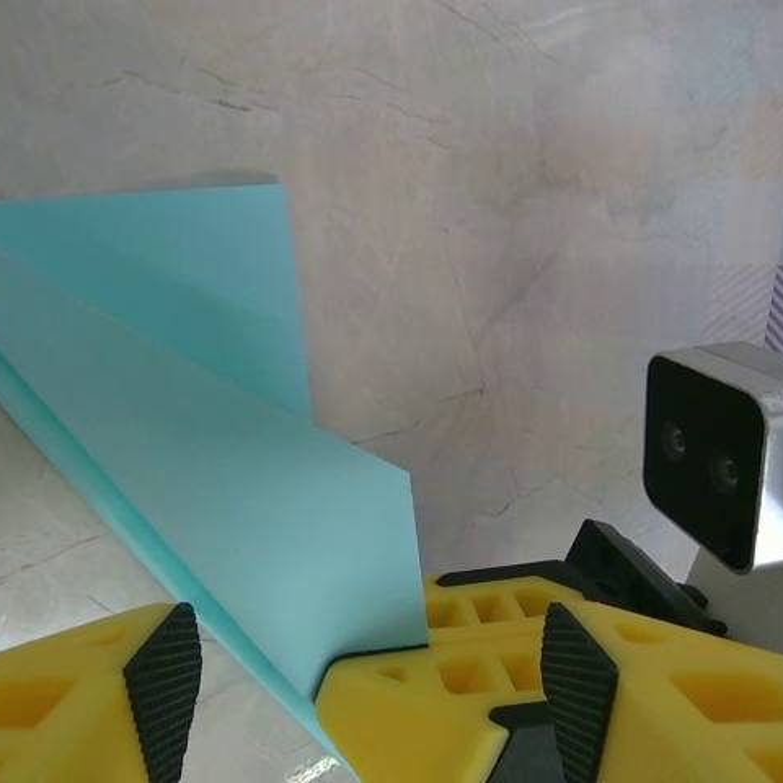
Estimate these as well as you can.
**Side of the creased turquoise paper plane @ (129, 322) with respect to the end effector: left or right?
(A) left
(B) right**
A

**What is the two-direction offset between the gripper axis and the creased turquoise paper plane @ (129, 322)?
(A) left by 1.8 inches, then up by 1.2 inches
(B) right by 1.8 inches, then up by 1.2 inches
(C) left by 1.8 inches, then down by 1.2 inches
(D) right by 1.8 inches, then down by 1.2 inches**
A

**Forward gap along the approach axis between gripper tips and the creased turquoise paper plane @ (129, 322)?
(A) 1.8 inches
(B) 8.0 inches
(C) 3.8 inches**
A

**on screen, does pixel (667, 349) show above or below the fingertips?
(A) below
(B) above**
B

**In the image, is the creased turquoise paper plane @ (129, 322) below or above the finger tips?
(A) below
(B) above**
B

